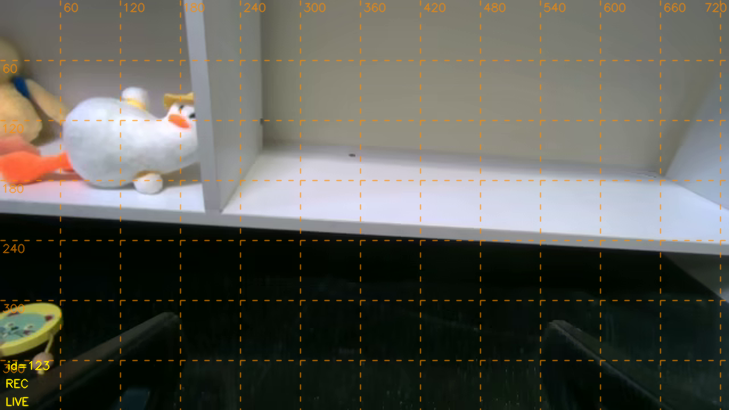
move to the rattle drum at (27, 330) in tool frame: 253 mm left / 138 mm down / 122 mm forward
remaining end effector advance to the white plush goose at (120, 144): 215 mm
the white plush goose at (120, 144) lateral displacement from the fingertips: 202 mm left
